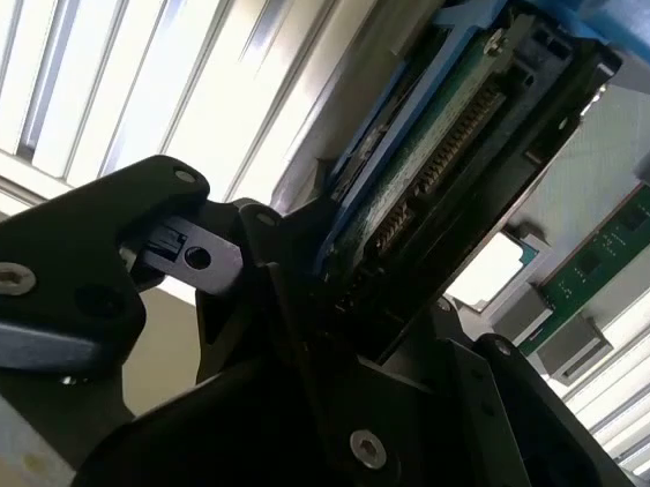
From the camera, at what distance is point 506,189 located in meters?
0.09

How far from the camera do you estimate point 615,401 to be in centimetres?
30.5

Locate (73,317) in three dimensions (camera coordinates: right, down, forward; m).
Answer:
(-0.035, 0.010, 0.063)

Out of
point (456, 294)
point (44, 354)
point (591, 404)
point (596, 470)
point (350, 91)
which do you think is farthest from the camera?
point (591, 404)

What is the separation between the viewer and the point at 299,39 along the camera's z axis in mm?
209

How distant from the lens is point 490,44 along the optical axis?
0.10 meters

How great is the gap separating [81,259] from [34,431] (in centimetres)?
2.7

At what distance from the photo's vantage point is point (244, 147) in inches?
9.22

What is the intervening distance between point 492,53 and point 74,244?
0.286ft

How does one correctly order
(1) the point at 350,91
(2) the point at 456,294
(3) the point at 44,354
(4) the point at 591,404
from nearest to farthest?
(3) the point at 44,354 < (1) the point at 350,91 < (2) the point at 456,294 < (4) the point at 591,404

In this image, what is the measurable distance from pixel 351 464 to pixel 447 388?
35mm

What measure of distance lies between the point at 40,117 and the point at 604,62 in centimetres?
24.7

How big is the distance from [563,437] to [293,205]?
6.88 inches

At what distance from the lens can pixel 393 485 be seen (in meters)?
0.06

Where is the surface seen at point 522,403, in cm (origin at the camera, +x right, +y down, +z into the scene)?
(4.3, 3.5, 9.8)

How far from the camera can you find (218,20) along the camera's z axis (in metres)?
0.21

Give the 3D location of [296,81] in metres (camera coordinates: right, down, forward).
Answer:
(-0.014, -0.077, 0.218)

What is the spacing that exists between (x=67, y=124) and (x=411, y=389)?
0.740 ft

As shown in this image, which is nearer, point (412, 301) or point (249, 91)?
point (412, 301)

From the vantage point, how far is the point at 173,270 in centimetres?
9.8

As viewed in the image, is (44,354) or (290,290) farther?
(290,290)

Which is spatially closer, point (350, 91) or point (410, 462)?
point (410, 462)

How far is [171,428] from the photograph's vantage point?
60 millimetres
